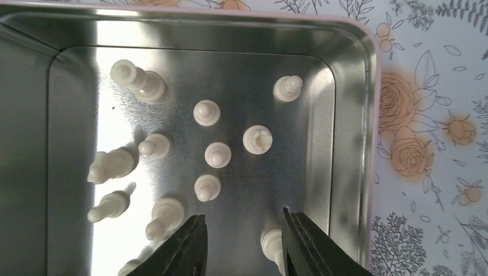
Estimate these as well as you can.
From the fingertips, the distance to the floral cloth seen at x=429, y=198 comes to 15 centimetres.
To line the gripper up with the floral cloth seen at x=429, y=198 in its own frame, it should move 12 centimetres right and 4 centimetres down.
